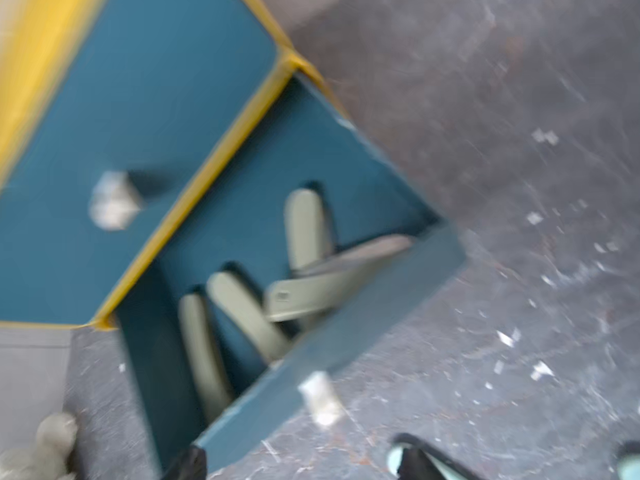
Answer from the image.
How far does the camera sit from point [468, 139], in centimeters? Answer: roughly 26.9 cm
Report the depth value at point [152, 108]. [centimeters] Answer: roughly 14.5 cm
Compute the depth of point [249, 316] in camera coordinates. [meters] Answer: roughly 0.221 m
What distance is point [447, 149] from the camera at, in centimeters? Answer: roughly 27.5 cm
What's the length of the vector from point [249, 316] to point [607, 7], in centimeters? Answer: roughly 30.1 cm
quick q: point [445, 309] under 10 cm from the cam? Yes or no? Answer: no
